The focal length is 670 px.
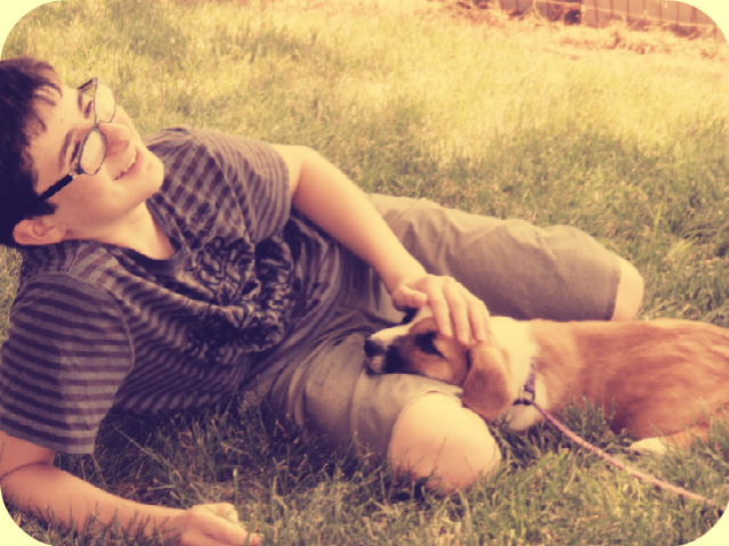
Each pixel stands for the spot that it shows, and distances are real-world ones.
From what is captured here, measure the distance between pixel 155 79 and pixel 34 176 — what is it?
2.19 m

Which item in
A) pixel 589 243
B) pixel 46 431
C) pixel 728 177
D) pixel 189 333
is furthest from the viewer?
pixel 728 177

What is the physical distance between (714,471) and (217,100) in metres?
2.85

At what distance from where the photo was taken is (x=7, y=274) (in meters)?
2.47

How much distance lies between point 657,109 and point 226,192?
2.64 meters

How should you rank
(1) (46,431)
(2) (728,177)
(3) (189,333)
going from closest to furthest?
1. (1) (46,431)
2. (3) (189,333)
3. (2) (728,177)

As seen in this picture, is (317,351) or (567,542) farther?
(317,351)

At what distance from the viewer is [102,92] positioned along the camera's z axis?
5.56ft

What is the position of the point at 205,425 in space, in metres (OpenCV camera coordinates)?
(-0.48, 0.46, 2.04)

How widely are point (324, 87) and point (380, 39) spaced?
16.0 inches

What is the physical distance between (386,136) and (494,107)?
2.33ft

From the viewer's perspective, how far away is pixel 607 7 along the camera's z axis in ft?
9.78

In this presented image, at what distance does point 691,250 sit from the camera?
2826mm

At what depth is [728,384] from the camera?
207 cm

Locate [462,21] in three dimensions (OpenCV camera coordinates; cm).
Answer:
(46, -119, 317)

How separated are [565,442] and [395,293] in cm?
69

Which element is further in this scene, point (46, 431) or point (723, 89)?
point (723, 89)

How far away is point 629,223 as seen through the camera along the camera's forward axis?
9.71 feet

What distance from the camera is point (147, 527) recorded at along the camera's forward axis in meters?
1.67

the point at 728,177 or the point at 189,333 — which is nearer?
the point at 189,333

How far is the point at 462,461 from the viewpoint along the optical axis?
184 cm

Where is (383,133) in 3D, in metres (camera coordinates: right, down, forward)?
(0.10, -0.70, 3.40)

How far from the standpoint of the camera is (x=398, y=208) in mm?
2514
